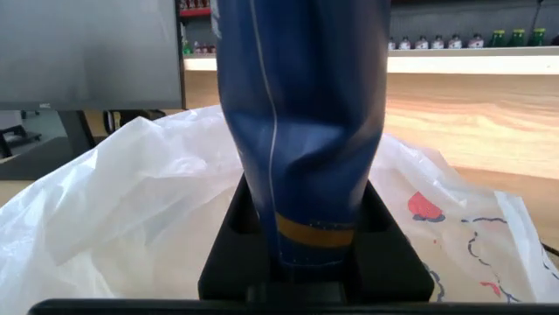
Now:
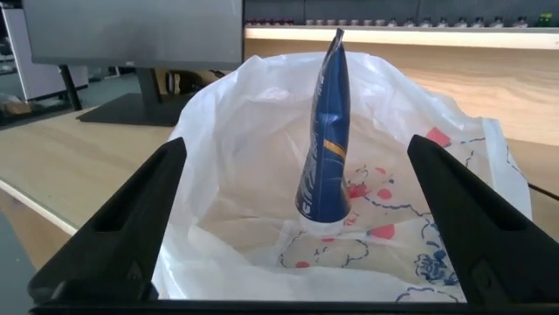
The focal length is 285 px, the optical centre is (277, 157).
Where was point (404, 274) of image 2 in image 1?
out of view
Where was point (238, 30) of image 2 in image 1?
[174, 62]
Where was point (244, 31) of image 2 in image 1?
[183, 62]
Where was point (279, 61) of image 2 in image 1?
[185, 121]
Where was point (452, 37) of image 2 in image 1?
[420, 62]
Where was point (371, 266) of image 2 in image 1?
out of view
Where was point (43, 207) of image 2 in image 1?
out of view
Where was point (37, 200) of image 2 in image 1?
out of view
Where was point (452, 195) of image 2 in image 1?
on the gripper
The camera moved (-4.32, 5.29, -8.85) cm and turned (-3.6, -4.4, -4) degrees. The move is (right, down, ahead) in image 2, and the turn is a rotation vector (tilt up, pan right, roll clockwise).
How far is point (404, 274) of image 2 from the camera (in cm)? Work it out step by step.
In image 1: out of view, so can't triangulate
Estimated depth ~ 24.9 cm
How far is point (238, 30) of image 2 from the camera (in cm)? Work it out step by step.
In image 1: (174, 62)
Lens distortion: small
With the camera's turn undone = (174, 62) rotated by (3.6, 4.4, 4) degrees = (203, 38)
Shift in x = 203 - 238 = -35 px
Pixels from centre = 203 - 277 = -74 px
Depth = (focal length * move right - pixels from centre * move ahead) / shift = (285 * (-4.32) - (-74) * (-8.85)) / (-35) = (-1231.2 - 654.9) / (-35) = -1886.1 / (-35) = 53.9 cm
